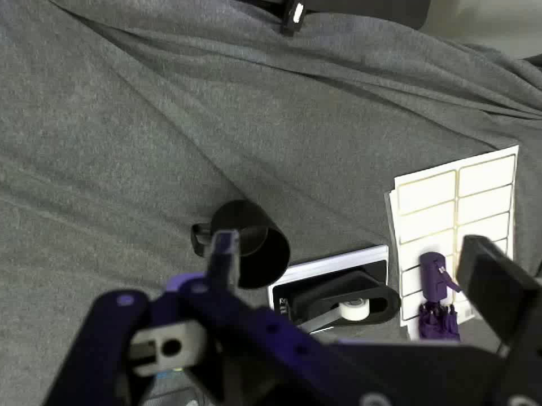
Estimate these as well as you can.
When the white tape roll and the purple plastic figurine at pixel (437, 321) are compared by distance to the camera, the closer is the white tape roll.
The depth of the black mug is 52 cm.
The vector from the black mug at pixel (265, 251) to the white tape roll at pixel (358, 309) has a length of 15 cm.
